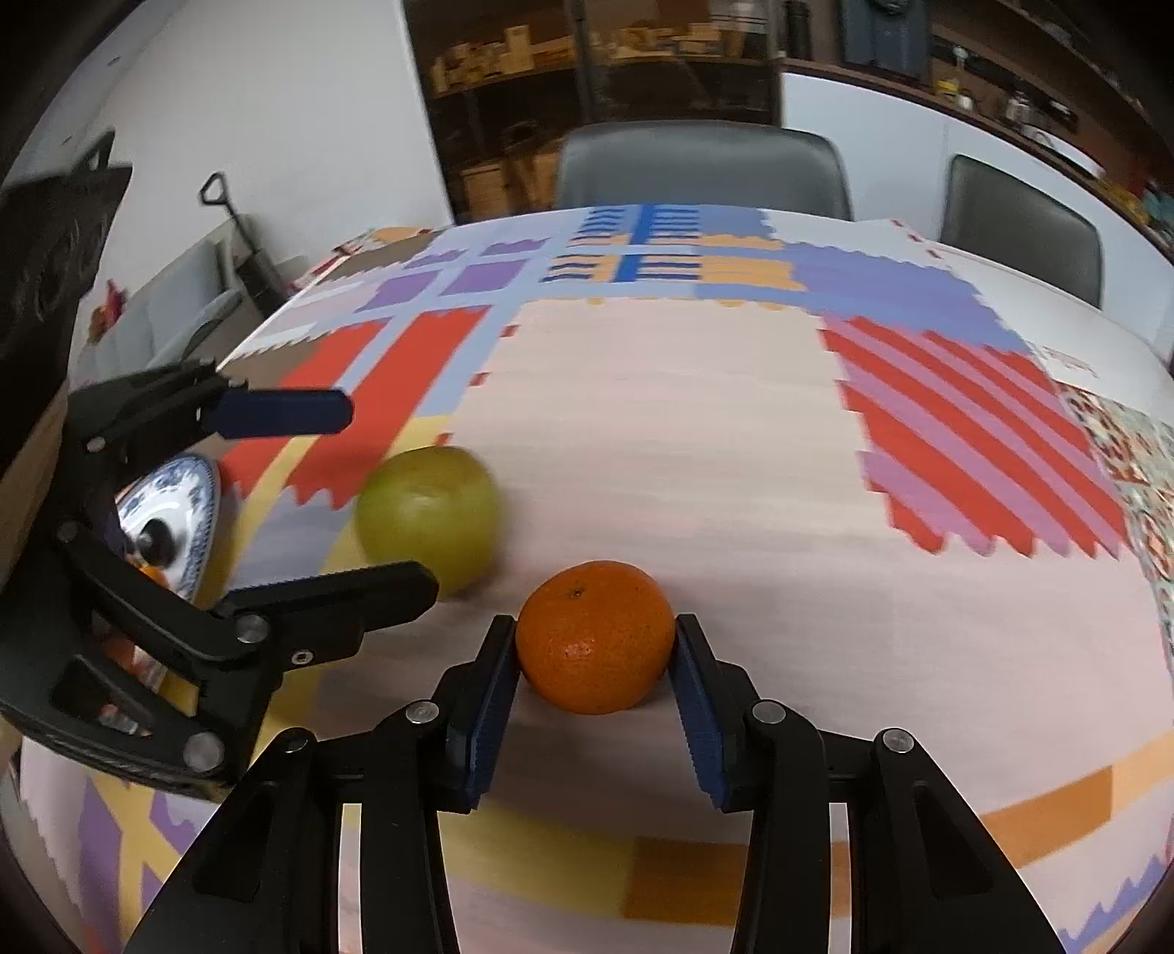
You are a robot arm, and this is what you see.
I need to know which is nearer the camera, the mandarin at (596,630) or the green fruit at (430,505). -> the mandarin
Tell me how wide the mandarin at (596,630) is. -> 3.8 cm
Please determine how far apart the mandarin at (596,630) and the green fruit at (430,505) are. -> 5.9 cm
